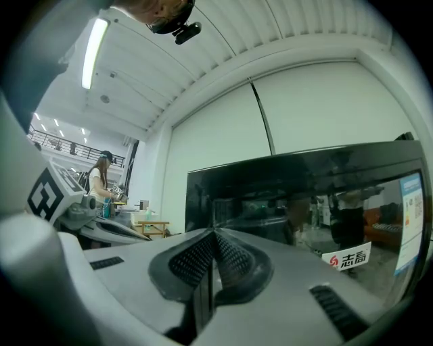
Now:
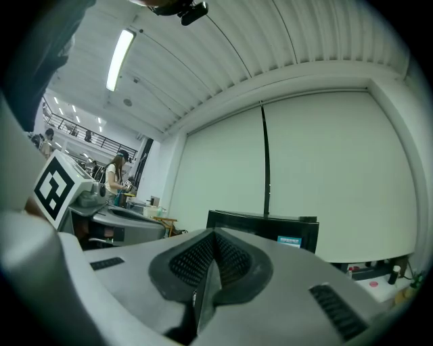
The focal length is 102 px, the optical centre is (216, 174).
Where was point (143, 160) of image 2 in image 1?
[131, 165]
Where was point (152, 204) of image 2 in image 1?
[141, 208]
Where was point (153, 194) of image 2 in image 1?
[142, 198]
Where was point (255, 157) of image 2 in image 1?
[253, 133]
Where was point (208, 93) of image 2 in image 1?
[190, 78]
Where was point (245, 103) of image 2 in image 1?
[233, 82]
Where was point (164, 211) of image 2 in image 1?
[154, 213]
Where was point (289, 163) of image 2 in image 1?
[295, 133]
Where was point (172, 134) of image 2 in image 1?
[157, 130]
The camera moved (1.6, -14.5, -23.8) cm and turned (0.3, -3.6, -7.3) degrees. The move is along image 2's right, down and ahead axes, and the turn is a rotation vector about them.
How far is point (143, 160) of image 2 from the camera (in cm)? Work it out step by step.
In image 1: (131, 165)
Lens distortion: too large to triangulate
Depth by eye ≈ 454.6 cm
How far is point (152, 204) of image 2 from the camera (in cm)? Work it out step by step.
In image 1: (141, 208)
Lens distortion: too large to triangulate
Depth by eye ≈ 178.7 cm
